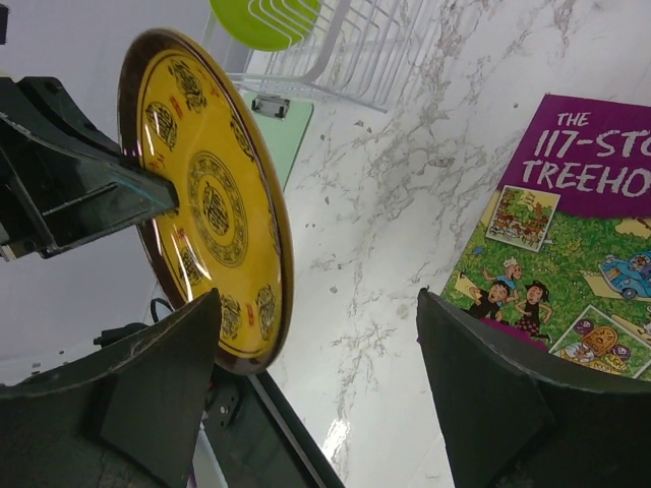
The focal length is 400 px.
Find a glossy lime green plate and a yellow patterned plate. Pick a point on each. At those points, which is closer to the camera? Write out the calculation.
Glossy lime green plate: pixel (279, 24), depth ≈ 52.3 cm
Yellow patterned plate: pixel (188, 129), depth ≈ 18.1 cm
Comparison: 18.1 < 52.3
Closer to the camera: yellow patterned plate
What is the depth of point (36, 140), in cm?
20.7
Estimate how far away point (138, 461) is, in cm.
8.2
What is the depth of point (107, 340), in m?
0.49
